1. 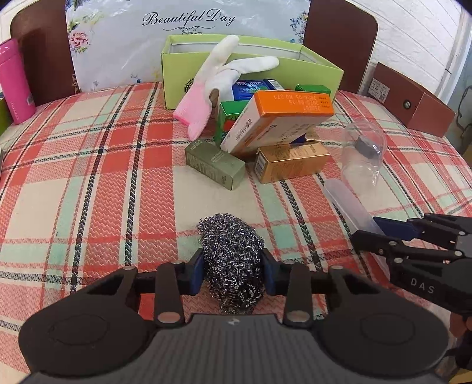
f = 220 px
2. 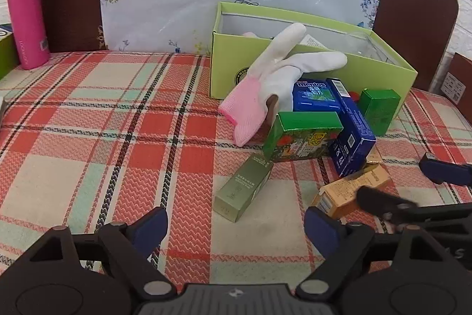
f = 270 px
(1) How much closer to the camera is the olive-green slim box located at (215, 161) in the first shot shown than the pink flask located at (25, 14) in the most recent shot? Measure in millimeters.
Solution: 97 mm.
